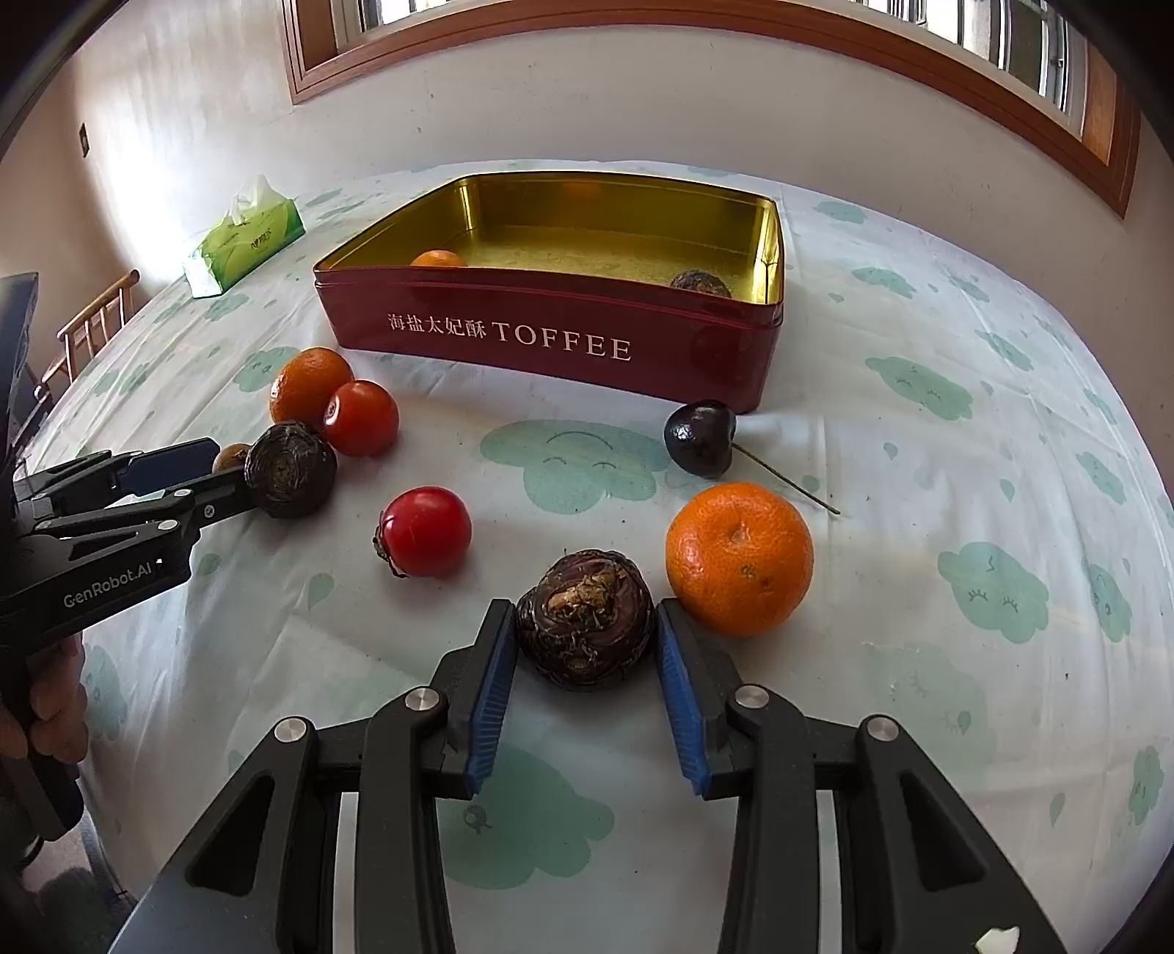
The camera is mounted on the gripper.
- Which of the small red tomato-like fruit at [425, 528] or the orange at [739, 558] would come nearer the other if slid rightward in the camera's view?
a: the orange b: the small red tomato-like fruit
- b
- Reading across the image the way English is read, which one comes later, the small red tomato-like fruit at [425, 528] or the orange at [739, 558]?
a: the orange b: the small red tomato-like fruit
- a
